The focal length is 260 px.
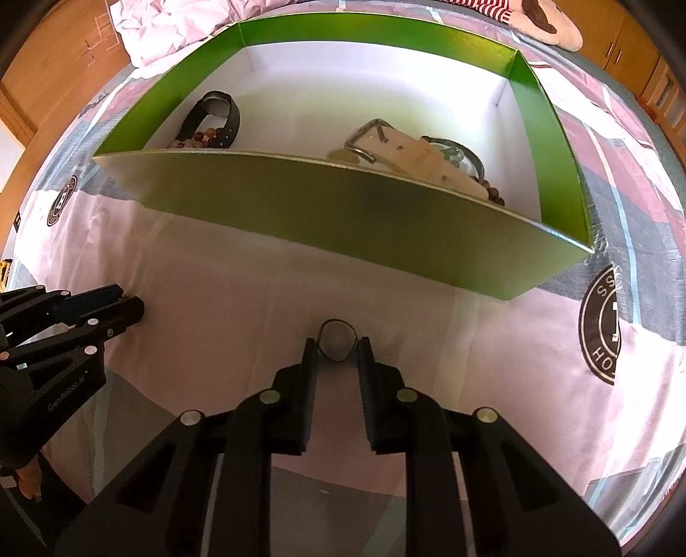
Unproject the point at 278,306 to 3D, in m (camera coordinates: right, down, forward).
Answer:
(-0.031, 0.014, 0.136)

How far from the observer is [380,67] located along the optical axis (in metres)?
0.19

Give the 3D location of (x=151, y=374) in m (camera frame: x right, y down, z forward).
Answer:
(-0.116, 0.059, 0.126)

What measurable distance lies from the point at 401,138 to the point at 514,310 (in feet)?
0.36

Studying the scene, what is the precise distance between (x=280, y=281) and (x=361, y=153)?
3.09 inches

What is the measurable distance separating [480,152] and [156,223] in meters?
0.25

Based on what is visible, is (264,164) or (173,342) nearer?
(264,164)

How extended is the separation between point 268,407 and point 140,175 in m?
0.14

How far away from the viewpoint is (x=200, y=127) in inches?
7.29

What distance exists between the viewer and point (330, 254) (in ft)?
0.47

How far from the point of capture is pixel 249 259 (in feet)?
0.48

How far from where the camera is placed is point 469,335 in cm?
12.4

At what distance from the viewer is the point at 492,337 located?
0.12 m

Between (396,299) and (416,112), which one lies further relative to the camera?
(416,112)

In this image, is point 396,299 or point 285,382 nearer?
point 285,382

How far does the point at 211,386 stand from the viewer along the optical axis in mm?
124

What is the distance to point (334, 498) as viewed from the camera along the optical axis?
101mm
